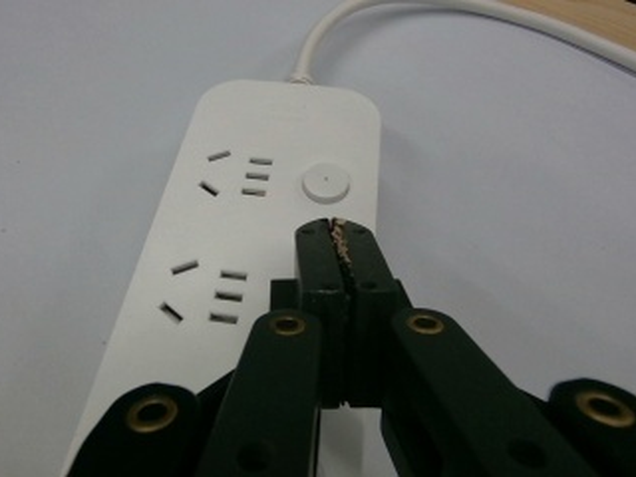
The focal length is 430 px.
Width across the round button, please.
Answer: Approximately 1.4 cm.
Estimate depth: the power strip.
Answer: Maybe 14.2 cm.
